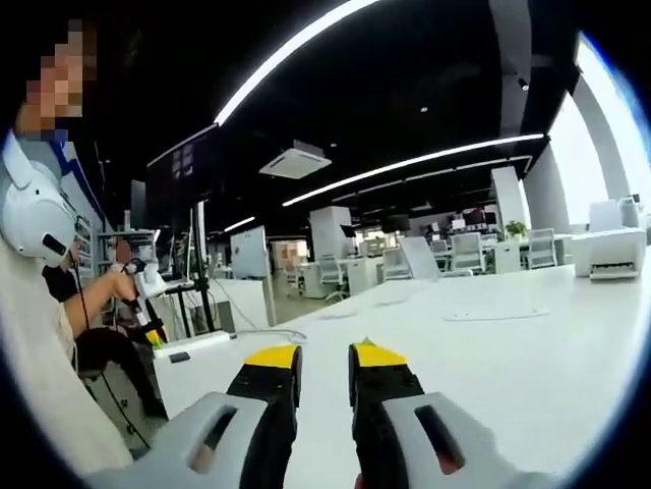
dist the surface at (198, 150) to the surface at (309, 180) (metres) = 3.8
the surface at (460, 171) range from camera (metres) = 4.3
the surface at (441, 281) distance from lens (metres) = 0.9
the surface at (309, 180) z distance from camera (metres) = 4.5
